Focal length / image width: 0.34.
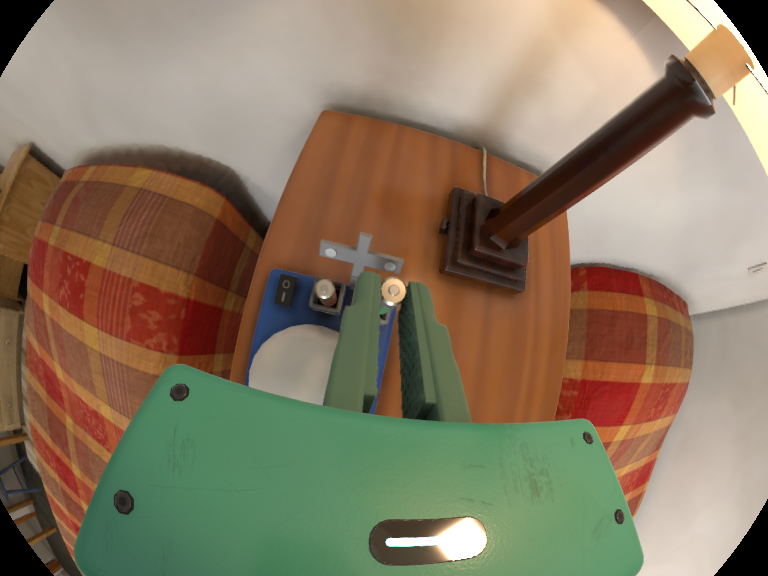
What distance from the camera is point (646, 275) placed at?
504mm

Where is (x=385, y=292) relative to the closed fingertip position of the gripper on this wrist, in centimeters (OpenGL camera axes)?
(-0.3, -0.6, 2.4)

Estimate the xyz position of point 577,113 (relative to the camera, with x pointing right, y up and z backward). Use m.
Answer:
(0.238, 0.215, -0.212)

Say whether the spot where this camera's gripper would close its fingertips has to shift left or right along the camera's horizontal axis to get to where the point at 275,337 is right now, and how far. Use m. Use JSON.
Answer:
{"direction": "left", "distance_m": 0.087}

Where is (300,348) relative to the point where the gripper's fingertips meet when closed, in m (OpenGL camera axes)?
(-0.061, -0.046, -0.029)

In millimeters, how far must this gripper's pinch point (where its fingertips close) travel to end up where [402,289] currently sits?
24

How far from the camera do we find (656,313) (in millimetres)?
435

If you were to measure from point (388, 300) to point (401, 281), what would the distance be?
0.036 ft

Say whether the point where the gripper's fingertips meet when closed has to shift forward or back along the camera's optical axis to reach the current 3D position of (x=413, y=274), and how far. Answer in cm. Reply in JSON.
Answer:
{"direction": "forward", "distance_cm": 12.0}

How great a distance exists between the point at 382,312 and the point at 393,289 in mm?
38

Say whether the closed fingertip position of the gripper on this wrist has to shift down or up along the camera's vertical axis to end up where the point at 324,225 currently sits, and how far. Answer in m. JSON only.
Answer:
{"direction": "up", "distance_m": 0.060}

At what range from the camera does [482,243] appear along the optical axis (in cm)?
23.3

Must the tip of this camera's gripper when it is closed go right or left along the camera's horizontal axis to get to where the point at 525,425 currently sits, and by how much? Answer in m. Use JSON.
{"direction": "right", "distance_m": 0.030}

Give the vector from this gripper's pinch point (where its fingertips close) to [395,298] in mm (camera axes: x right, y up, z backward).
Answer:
(2, -9, 24)

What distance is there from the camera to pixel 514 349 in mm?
267

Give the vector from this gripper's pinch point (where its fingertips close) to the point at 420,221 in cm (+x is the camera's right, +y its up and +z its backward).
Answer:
(3.6, 6.8, -13.3)

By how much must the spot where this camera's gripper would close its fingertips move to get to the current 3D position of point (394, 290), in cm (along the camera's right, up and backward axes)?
(0.2, -0.5, 2.5)

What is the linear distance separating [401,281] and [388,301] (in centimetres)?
1.1

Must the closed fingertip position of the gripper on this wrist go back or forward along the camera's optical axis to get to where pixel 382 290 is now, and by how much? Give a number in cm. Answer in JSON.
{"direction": "back", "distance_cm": 2.4}

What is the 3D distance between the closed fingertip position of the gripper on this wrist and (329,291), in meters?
0.055
